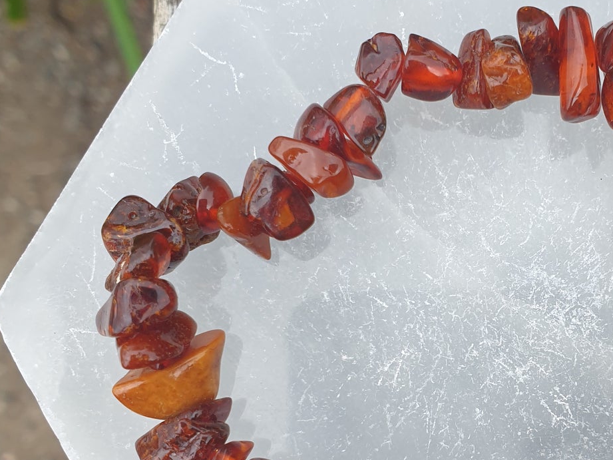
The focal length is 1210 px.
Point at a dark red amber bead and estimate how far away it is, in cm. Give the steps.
Pixel: (578, 66)
Opposite edges: (574, 6), (581, 121)
Span in the image = √((581 − 574)² + (121 − 6)²) = 115 px
Real span ≈ 1.2 cm
Depth = focal length × real span ÷ span in the image = 1210 × 1.2 ÷ 115 = 12.6 cm
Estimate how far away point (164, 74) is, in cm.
13.4
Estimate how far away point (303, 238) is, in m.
0.134
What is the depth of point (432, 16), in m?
0.134
